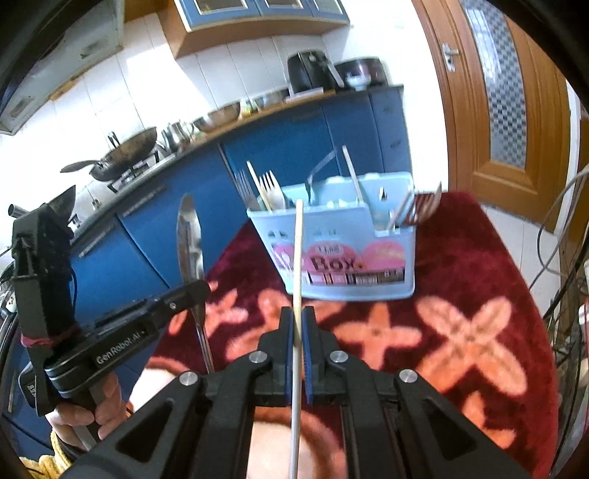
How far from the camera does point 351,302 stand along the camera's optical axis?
0.954ft

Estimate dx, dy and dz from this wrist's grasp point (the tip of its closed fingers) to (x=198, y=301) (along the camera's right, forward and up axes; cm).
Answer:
(-8.0, 4.3, -0.1)

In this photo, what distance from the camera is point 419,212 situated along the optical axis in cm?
18.2

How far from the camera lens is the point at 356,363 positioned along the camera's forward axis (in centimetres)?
7.7

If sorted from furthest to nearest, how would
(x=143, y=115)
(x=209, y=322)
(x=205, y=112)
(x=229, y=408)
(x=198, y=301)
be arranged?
(x=205, y=112) → (x=143, y=115) → (x=209, y=322) → (x=198, y=301) → (x=229, y=408)

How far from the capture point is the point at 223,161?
650 millimetres

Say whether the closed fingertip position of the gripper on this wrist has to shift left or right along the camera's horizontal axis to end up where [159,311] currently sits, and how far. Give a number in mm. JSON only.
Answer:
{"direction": "left", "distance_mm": 92}

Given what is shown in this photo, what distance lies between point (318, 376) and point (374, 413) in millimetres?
27

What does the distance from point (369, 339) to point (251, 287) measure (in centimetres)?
21.5

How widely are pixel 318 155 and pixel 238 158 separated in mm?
361

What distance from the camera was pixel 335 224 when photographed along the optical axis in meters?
0.224

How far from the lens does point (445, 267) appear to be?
10.82 inches

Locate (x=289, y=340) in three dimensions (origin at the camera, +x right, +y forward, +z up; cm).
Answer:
(-0.2, 9.1, -3.6)

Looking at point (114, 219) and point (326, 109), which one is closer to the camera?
point (114, 219)

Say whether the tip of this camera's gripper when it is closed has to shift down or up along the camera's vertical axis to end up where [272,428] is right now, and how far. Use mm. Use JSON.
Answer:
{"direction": "down", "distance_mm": 140}

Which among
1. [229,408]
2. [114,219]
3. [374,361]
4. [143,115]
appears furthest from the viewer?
[143,115]

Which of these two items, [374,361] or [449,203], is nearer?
[374,361]

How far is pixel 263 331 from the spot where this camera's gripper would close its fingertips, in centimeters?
18.0

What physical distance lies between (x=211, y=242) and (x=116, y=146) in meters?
0.488

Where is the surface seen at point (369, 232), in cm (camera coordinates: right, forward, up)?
(7.5, 21.8, 2.4)

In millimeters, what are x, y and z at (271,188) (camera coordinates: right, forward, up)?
(-32, 295, 90)

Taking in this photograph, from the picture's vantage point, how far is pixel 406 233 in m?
0.209

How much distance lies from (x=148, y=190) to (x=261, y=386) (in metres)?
0.664

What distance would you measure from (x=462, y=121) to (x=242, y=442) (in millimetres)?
1577

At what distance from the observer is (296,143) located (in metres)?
0.788

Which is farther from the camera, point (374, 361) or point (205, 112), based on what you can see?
point (205, 112)

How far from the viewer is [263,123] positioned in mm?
677
